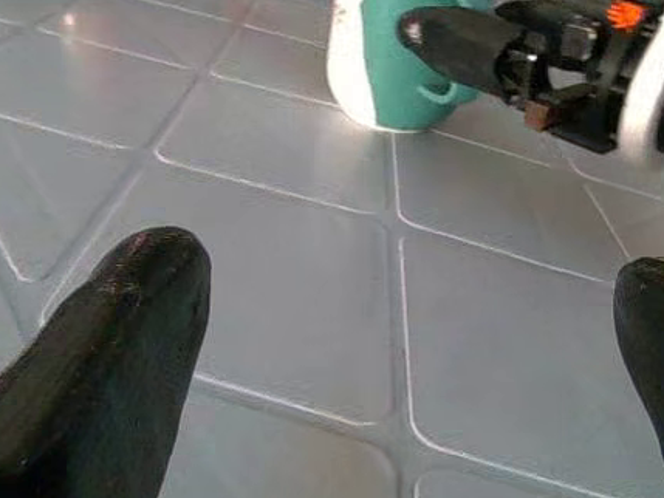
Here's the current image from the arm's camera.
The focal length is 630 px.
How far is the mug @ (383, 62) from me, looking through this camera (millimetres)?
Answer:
306
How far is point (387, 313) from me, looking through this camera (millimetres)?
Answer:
206
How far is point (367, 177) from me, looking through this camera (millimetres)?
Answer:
283
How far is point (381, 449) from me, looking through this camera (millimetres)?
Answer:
159
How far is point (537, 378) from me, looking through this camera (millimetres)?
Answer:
191
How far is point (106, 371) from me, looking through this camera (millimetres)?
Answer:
66
